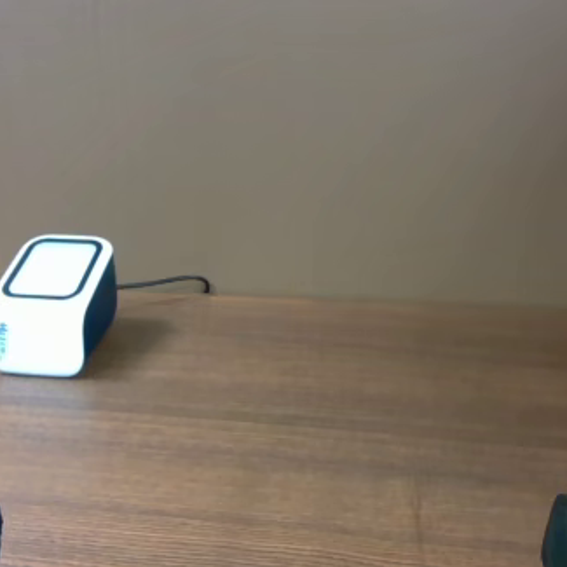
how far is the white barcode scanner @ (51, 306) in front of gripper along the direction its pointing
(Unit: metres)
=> Still 0.348 metres.
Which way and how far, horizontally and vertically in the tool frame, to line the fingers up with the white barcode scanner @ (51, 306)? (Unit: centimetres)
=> Move 18.2 centimetres left and 11.6 centimetres down.
